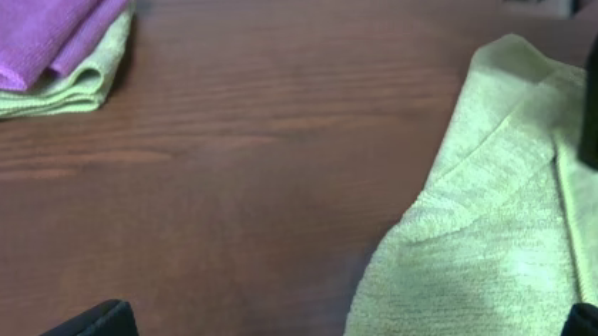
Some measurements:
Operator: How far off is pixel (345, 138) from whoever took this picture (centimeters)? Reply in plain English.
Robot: Along the camera's viewing axis, pixel (345, 138) is 31.7 cm out.
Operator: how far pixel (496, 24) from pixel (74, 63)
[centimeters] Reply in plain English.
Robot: The vector from pixel (496, 24) to pixel (74, 63) has a length of 34.7 cm.
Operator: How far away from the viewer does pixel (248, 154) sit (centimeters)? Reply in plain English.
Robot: Relative to the camera, pixel (248, 154) sits at a depth of 31.4 cm.
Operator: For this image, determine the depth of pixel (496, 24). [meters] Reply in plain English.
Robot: In this image, the depth of pixel (496, 24) is roughly 0.399 m.
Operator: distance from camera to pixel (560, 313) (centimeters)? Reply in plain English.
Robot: From the lens, pixel (560, 313) is about 22.0 cm away.
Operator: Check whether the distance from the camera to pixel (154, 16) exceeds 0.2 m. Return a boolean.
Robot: true
